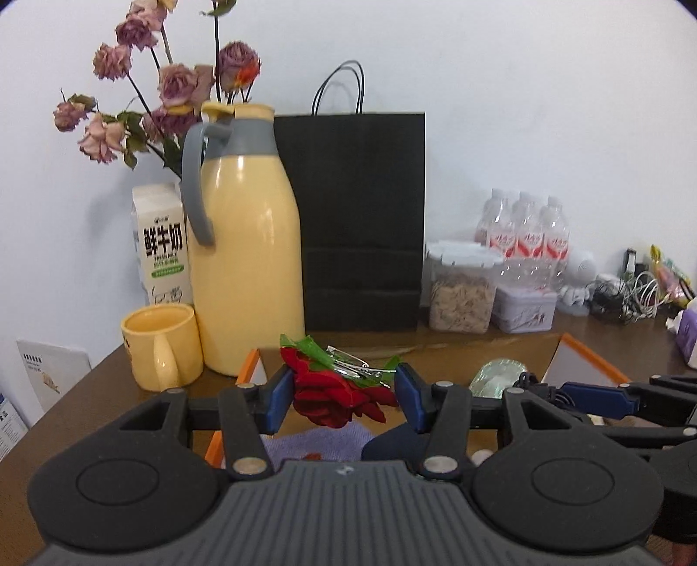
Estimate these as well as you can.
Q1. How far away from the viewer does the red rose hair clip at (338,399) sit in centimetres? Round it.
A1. ~14cm

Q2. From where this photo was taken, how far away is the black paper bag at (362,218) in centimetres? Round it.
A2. ~46cm

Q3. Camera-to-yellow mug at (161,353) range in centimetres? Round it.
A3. ~28cm

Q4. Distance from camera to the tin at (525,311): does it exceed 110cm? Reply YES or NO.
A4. NO

